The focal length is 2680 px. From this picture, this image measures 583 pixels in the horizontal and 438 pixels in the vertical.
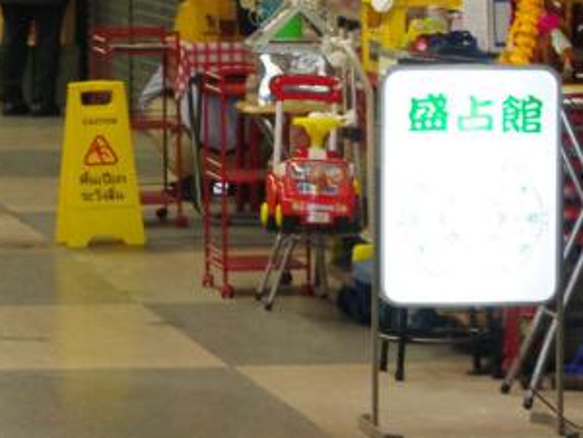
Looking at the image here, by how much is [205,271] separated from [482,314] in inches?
92.2

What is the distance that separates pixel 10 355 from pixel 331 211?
58.0 inches

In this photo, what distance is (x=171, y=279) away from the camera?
486 inches

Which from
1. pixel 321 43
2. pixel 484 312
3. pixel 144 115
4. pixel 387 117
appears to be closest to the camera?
pixel 387 117

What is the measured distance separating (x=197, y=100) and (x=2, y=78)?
7136 mm

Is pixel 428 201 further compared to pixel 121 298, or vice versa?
pixel 121 298

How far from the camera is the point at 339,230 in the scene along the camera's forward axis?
11.0m

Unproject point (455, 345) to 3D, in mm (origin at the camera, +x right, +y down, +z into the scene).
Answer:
(639, 491, 10497)

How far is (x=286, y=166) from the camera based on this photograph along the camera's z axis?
1099 cm

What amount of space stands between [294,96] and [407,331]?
1778mm

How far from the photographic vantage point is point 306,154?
1108 centimetres

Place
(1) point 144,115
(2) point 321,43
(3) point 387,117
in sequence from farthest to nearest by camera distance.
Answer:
(1) point 144,115 → (2) point 321,43 → (3) point 387,117

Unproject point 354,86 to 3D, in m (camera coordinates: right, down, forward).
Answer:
(0.27, -0.56, 11.28)

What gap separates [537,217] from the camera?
8.75 metres

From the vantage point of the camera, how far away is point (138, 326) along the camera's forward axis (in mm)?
11058

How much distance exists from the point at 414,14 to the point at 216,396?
95.8 inches

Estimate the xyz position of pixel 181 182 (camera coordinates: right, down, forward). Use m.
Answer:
(-0.58, -0.19, 14.14)

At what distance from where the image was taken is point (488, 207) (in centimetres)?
870

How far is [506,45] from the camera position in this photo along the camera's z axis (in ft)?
34.1

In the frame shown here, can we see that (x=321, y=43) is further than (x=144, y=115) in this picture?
No

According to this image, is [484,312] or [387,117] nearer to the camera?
[387,117]

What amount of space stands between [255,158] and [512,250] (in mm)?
4783

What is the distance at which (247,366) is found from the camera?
10190mm
